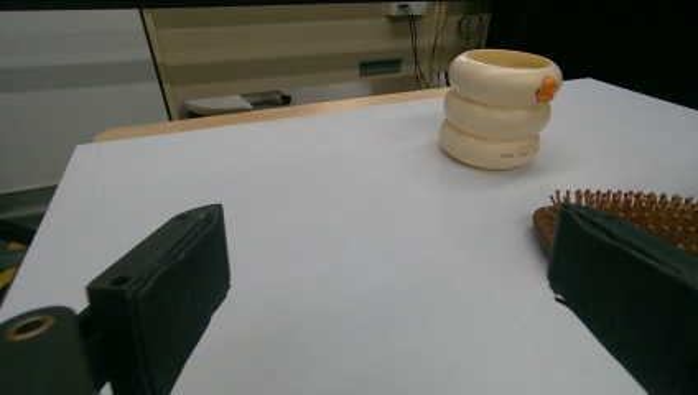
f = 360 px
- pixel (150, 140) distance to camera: 40.1 cm.
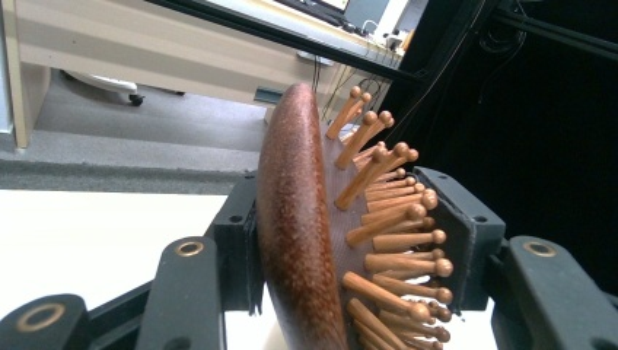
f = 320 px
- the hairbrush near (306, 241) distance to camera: 6.5 cm.
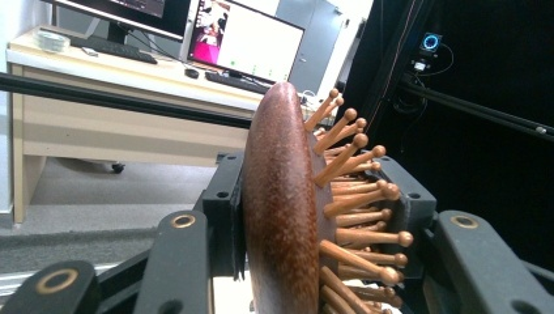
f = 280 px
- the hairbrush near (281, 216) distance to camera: 6.8 cm.
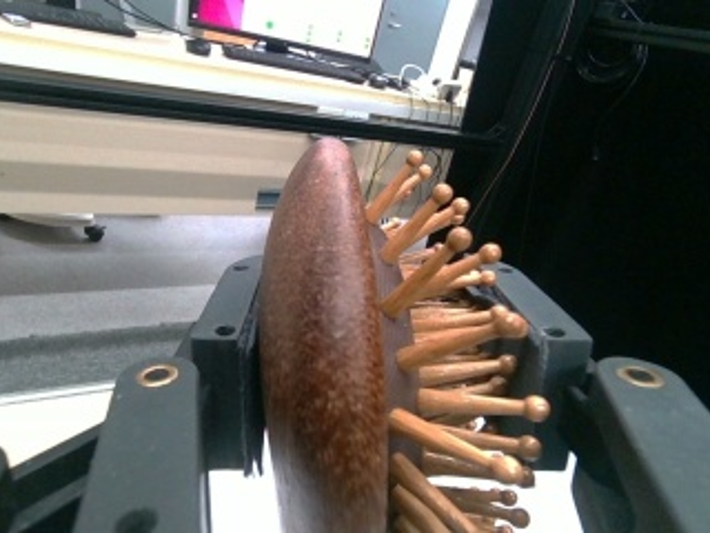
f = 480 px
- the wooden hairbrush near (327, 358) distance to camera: 6.5 cm.
